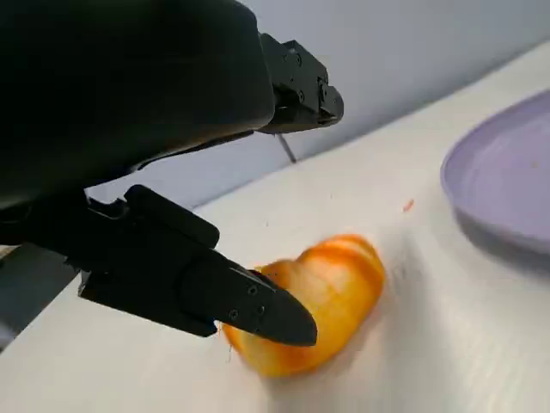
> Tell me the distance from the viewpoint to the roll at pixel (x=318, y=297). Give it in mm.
The camera is 184 mm from the roll at pixel (x=318, y=297).
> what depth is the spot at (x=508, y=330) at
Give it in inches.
It's about 6.3 in away.
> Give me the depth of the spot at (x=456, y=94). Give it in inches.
Roughly 18.9 in from the viewpoint.
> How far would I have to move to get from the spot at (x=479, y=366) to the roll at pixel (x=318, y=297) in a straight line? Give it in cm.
About 8.0 cm.
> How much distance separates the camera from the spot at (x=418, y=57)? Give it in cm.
45.4 cm.
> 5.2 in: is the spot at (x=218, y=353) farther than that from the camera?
Yep.
